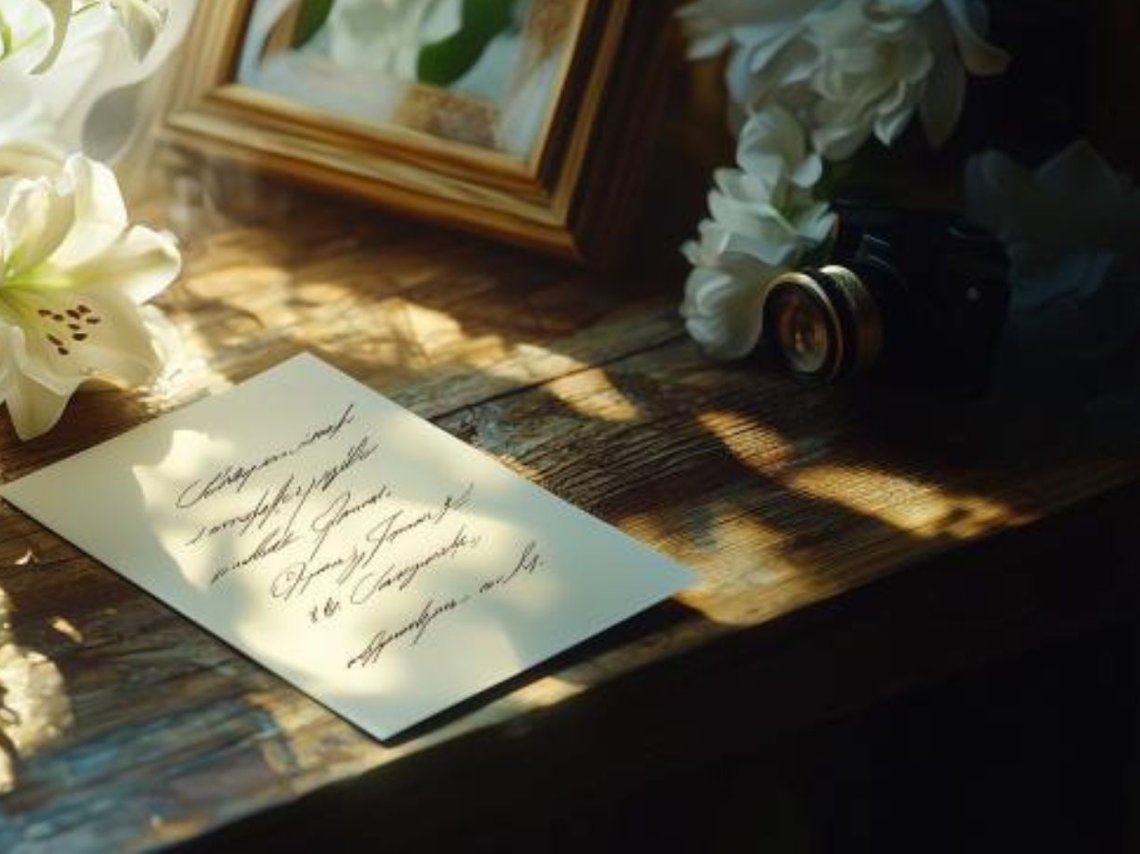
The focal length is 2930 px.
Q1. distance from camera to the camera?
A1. 98.1 cm

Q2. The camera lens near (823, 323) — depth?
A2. 99.1 cm

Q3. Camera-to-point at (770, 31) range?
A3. 104.9 cm

